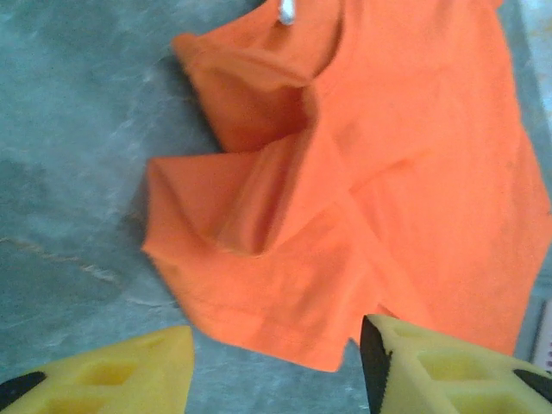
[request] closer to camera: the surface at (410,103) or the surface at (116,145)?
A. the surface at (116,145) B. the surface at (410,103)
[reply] A.
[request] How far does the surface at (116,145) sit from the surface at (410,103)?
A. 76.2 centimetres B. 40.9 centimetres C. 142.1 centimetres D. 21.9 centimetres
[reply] D.
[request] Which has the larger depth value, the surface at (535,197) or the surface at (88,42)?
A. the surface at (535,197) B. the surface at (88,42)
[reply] A.
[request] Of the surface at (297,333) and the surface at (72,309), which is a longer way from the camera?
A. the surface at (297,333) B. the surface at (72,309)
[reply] A.
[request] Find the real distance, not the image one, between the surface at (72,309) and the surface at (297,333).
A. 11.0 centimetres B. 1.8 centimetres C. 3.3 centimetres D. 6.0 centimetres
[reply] A.
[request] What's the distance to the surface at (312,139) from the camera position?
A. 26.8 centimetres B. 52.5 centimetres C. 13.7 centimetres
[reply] C.
